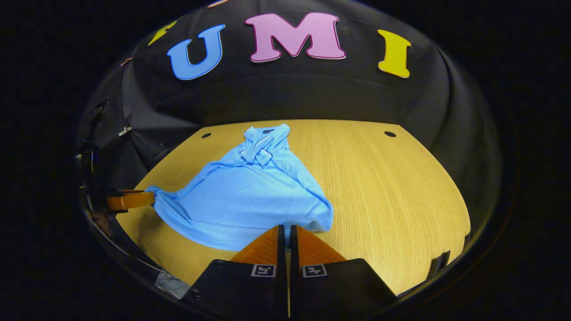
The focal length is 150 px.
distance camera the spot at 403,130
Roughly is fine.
0.47 m
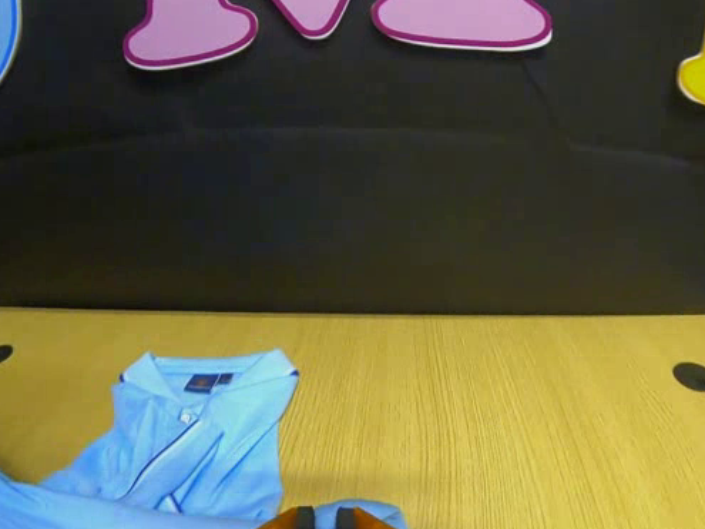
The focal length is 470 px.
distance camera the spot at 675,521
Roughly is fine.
0.20 m
